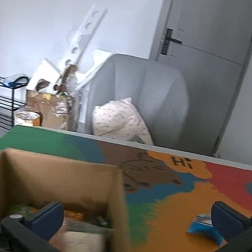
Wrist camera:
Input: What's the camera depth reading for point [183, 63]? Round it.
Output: Seen from the camera, point [183, 63] lies at a depth of 6 feet.
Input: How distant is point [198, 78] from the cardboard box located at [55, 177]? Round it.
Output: The straight-line distance between the cardboard box located at [55, 177] and point [198, 78] is 6 feet.
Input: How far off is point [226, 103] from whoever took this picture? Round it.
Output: The picture puts point [226, 103] at a depth of 6 feet.
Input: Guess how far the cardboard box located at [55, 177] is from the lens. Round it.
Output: The z-distance from the camera to the cardboard box located at [55, 177] is 1 foot.
